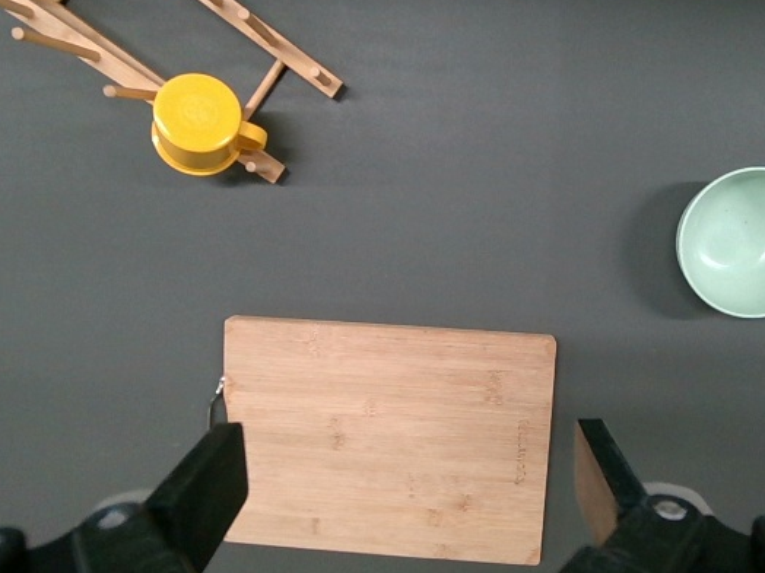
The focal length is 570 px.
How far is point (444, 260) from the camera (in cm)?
56.2
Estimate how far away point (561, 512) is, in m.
0.576
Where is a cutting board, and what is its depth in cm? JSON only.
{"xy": [396, 438], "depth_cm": 56.6}
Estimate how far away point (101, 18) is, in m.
0.555
